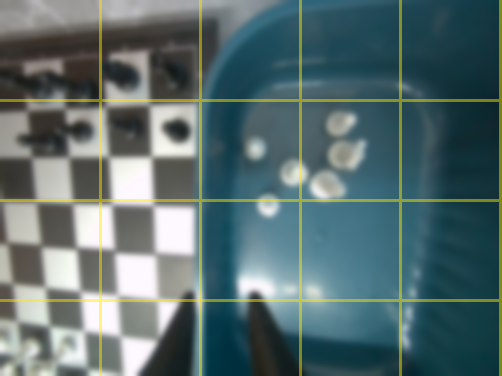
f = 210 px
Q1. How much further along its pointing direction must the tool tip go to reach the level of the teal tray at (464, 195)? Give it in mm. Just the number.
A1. 48

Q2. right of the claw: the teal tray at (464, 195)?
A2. Yes.

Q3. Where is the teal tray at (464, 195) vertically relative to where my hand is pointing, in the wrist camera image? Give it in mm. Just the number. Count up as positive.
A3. 23

